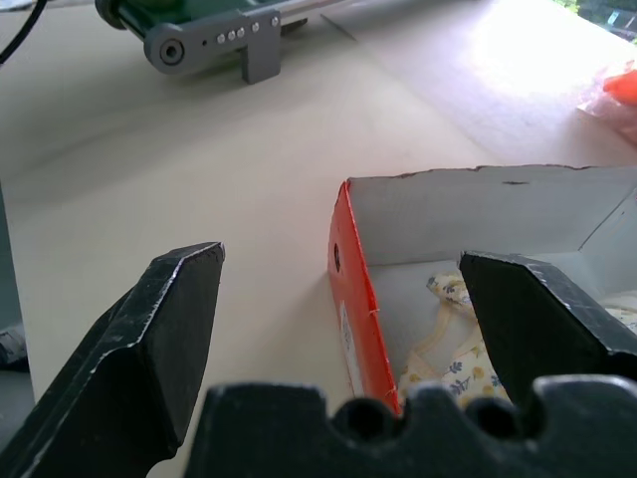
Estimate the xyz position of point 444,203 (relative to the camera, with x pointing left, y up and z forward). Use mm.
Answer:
(-76, 20, 229)

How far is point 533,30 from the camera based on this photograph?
1.774 feet

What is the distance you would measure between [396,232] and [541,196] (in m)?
0.09

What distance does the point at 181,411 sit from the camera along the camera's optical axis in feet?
0.22

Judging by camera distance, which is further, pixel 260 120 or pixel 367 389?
pixel 260 120

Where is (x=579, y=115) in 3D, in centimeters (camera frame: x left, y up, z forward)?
(-28.5, 13.1, 41.6)

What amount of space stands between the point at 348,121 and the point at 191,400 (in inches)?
13.02

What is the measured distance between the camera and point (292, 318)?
23.9 cm

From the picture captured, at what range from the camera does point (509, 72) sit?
0.46 metres

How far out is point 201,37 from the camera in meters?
0.31

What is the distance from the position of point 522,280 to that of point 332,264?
6.45 inches

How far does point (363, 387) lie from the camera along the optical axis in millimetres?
164

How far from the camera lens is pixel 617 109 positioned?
1.288 ft

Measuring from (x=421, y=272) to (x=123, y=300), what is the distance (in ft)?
0.75

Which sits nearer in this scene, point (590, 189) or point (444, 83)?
point (590, 189)

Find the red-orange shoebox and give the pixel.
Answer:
(354,300)

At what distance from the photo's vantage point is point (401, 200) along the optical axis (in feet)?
0.73

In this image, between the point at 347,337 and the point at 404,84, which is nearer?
the point at 347,337
